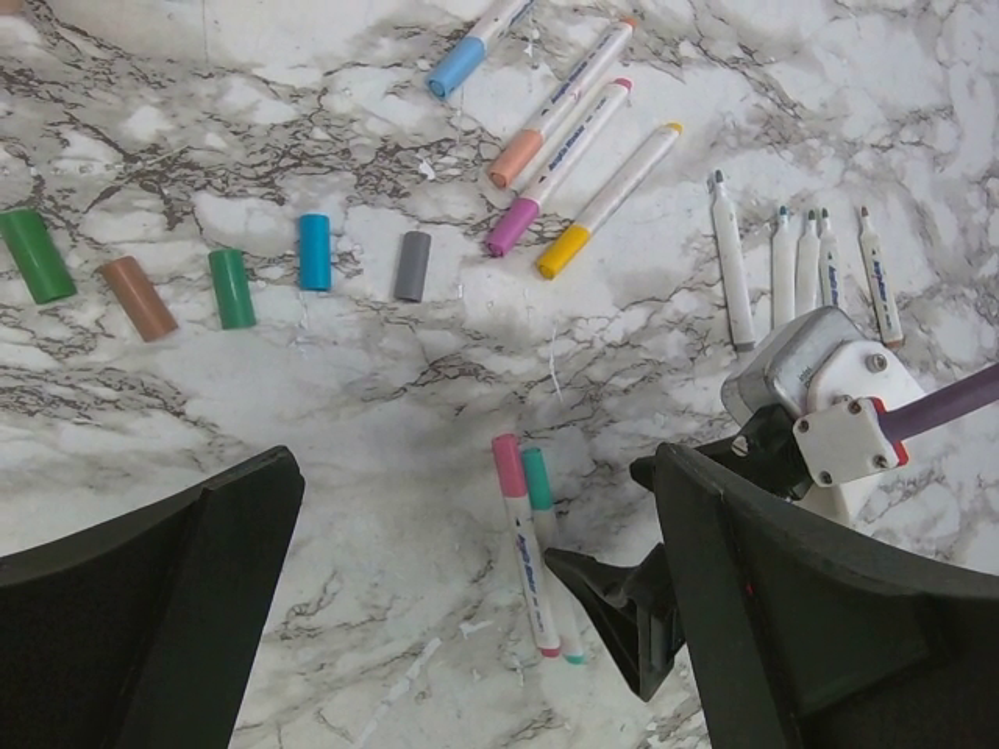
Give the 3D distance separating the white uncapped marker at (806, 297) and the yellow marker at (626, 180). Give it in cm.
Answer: 16.8
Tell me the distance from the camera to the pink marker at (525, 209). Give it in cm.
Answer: 29.5
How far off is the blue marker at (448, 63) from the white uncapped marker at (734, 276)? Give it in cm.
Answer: 20.9
